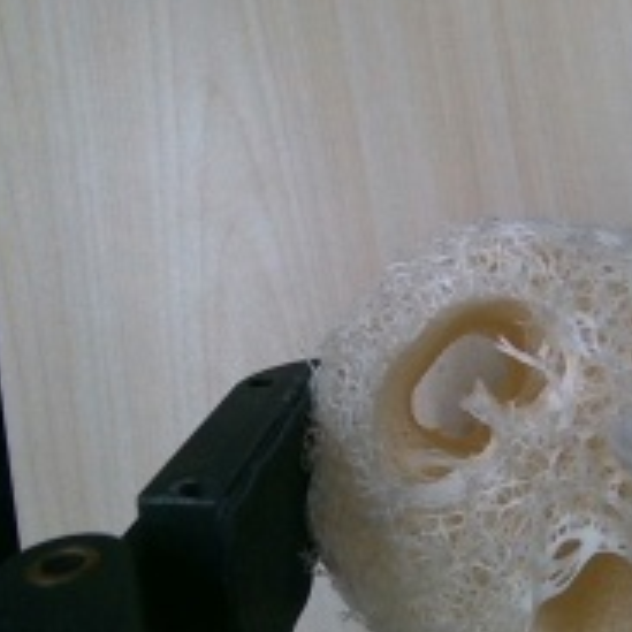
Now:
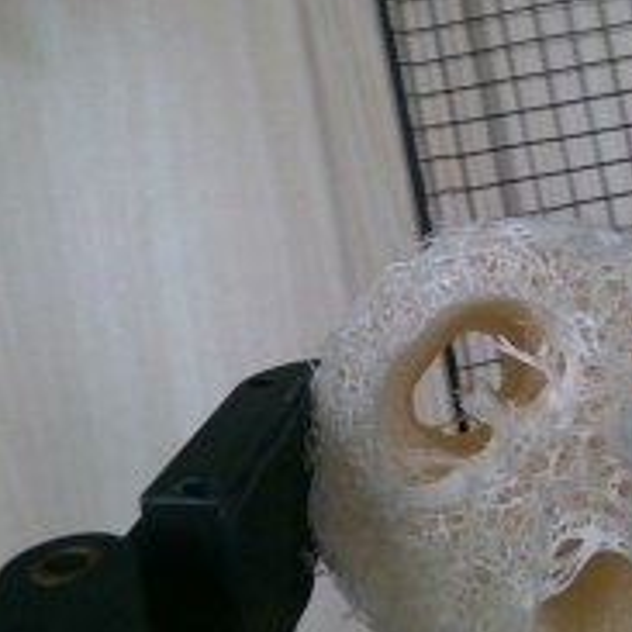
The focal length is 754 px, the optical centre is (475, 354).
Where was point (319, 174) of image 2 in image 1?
out of view
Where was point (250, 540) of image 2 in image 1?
on the gripper
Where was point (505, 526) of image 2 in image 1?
moved
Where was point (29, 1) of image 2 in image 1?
out of view
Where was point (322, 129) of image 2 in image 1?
out of view
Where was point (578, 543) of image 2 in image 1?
moved
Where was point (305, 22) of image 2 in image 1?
out of view
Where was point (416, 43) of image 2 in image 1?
out of view
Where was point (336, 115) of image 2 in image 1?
out of view
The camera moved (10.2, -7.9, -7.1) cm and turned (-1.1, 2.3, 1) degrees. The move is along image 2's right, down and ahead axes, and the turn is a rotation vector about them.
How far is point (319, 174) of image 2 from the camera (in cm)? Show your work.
Match in image 1: out of view, so can't triangulate
Depth ≈ 28.4 cm
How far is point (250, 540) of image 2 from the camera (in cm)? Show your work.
Match in image 1: it moves with the camera, so can't triangulate
Depth ≈ 7.0 cm
